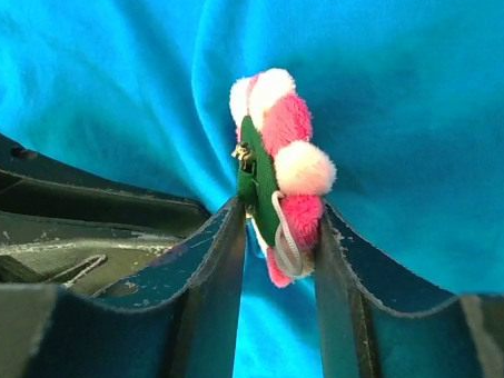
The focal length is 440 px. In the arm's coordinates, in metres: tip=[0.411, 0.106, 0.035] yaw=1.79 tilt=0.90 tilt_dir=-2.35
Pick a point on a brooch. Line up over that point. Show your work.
Brooch: at (278, 170)
Where the gripper would land: (278, 205)
Gap right in the picture ≈ 0.015 m
Gap up in the picture ≈ 0.018 m
Picture right, in the arm's axes = (cos(yaw), sin(yaw)) = (cos(1.79), sin(1.79)) = (-0.217, 0.976)
Picture up, in the arm's axes = (-sin(yaw), cos(yaw)) = (-0.976, -0.217)
Move = gap right × picture right + gap up × picture up = 0.015 × (-0.217, 0.976) + 0.018 × (-0.976, -0.217) = (-0.021, 0.011) m
Target = tip + move = (0.411, 0.106) + (-0.021, 0.011) = (0.390, 0.117) m
Distance to move = √((-0.021)² + 0.011²) = 0.024 m
Lined up before moving (within 0.02 m)? 0.024 ≥ 0.02, so no
